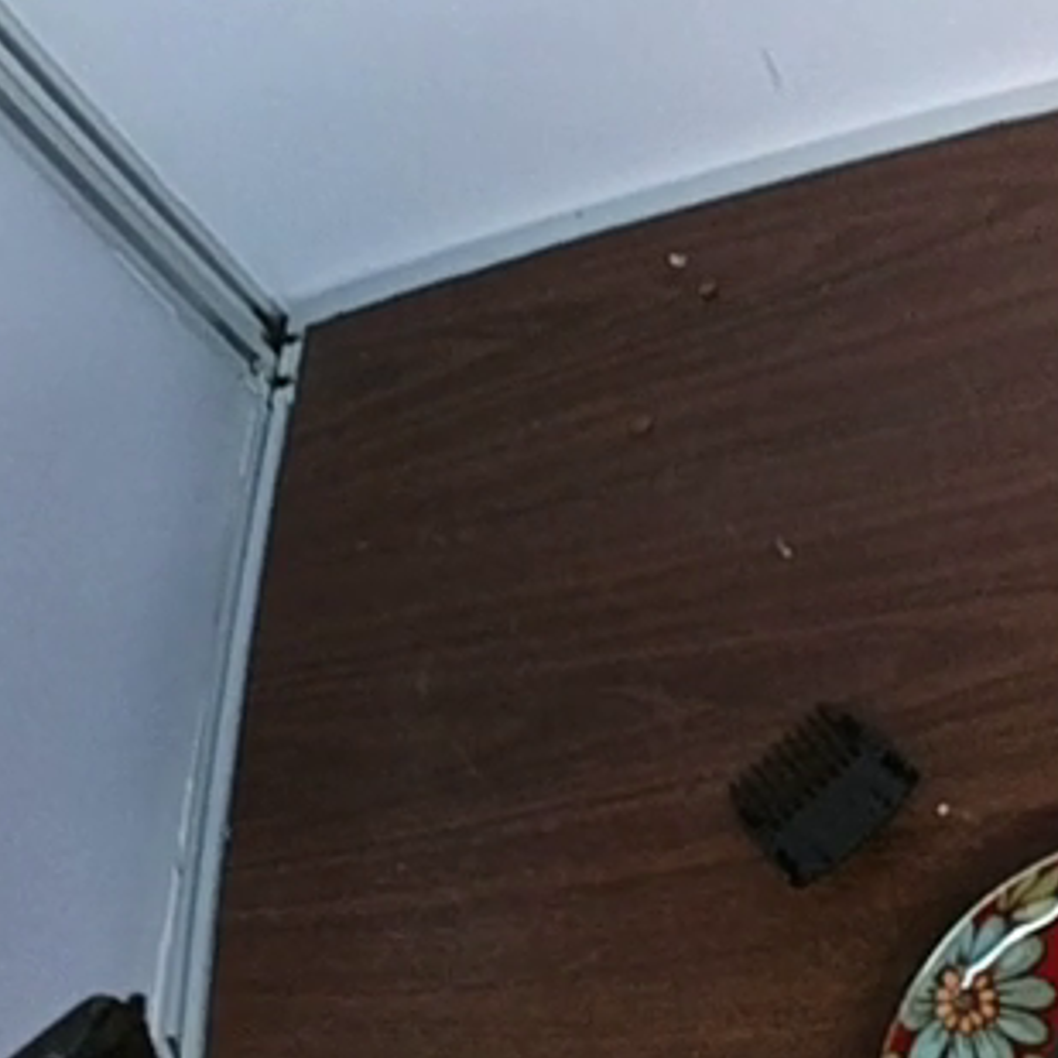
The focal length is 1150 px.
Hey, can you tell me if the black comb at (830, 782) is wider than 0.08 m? Nope
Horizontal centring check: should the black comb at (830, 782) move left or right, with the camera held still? Left
